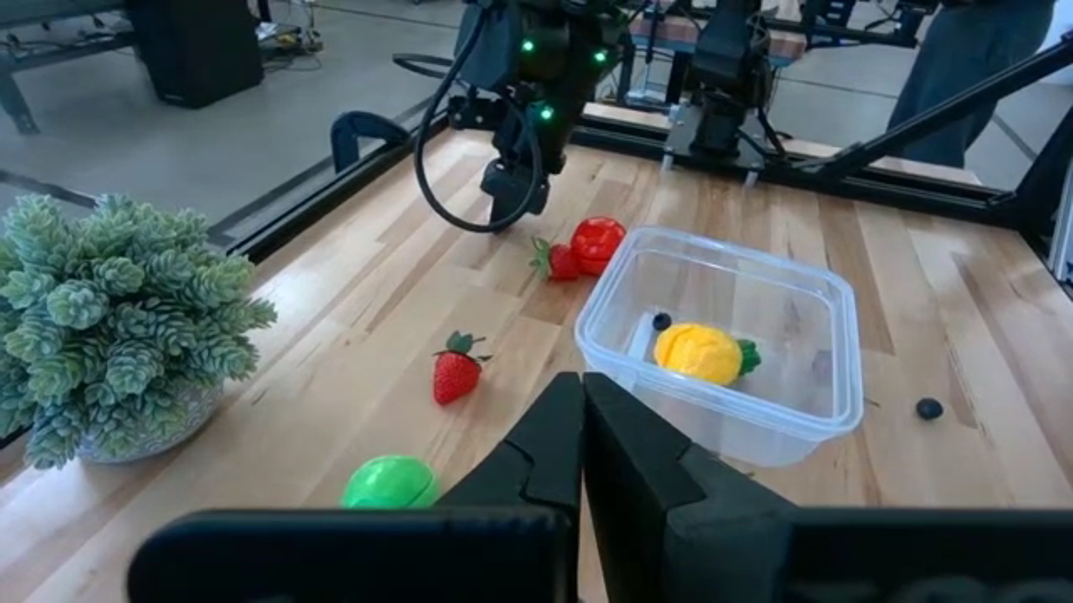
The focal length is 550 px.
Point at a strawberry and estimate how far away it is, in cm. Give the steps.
Position in the image: (456, 376)
Endpoints: (439, 403), (472, 337)
Size in pixels = sqrt((472 - 439)^2 + (403 - 337)^2) = 74 px
Actual size: about 5.3 cm
Distance = focal length * actual size / size in pixels = 550 * 5.3 / 74 = 39.4 cm
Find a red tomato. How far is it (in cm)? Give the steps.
Position in the image: (601, 233)
Endpoints: (580, 265), (609, 217)
Size in pixels = sqrt((609 - 580)^2 + (265 - 217)^2) = 56 px
Actual size: about 5.1 cm
Distance = focal length * actual size / size in pixels = 550 * 5.1 / 56 = 50.1 cm
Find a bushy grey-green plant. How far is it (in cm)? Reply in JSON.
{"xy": [128, 310], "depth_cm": 25.6}
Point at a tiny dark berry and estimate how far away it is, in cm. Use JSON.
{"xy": [929, 409], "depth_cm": 38.4}
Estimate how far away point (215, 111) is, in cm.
306.6
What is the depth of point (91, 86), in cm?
324.9
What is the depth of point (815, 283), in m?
0.407
